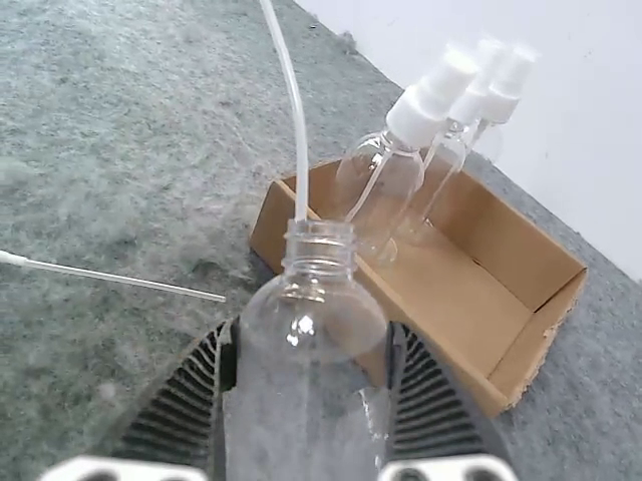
camera depth of the spot at pixel (26, 131): 26.7 cm.
the spot at pixel (246, 108) range from camera: 35.6 cm.
camera range gap the spot at pixel (87, 207) over the spot at pixel (128, 381): 5.2 cm.
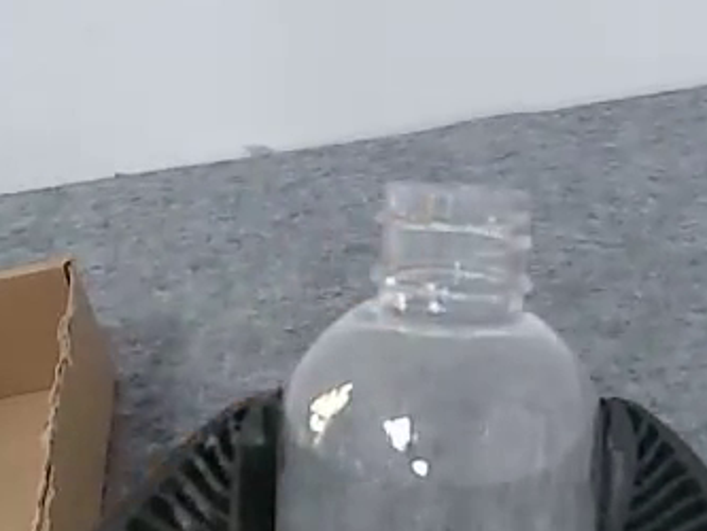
camera depth of the spot at pixel (207, 13): 45.4 cm.
the spot at pixel (134, 529) range from camera: 10.1 cm.
camera range gap the spot at pixel (122, 79) over the spot at pixel (330, 200): 6.7 cm.
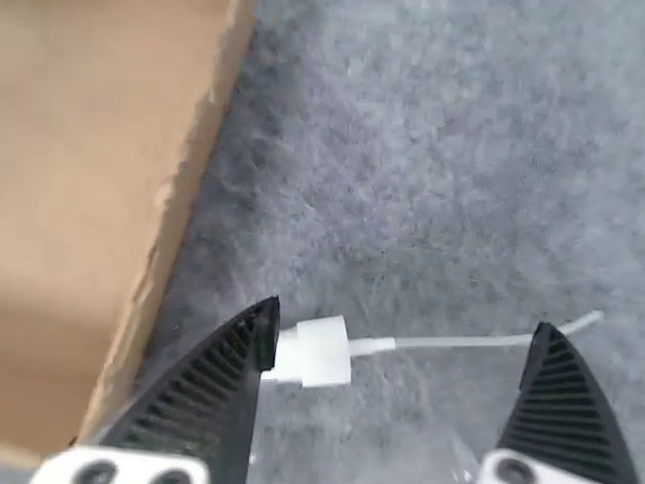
camera depth of the cardboard box at (101, 151): 17.5 cm.
the spot at pixel (187, 57) range from camera: 18.1 cm.
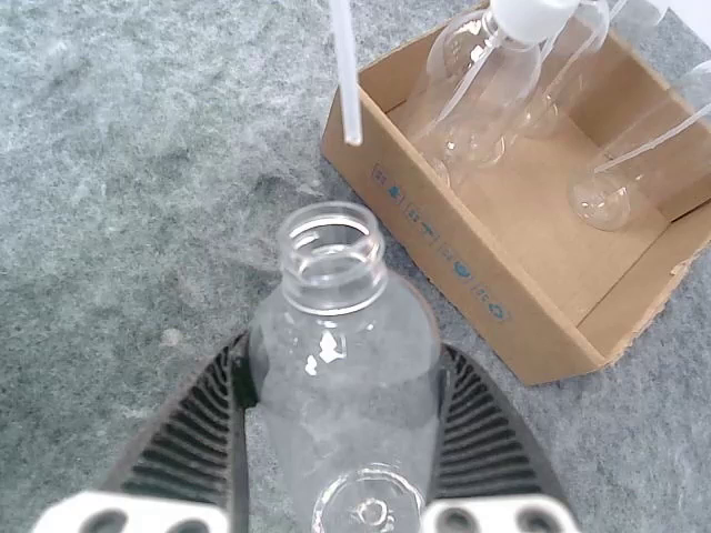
camera depth of the spot at pixel (152, 119): 24.6 cm.
the spot at pixel (63, 157) range from camera: 23.0 cm.
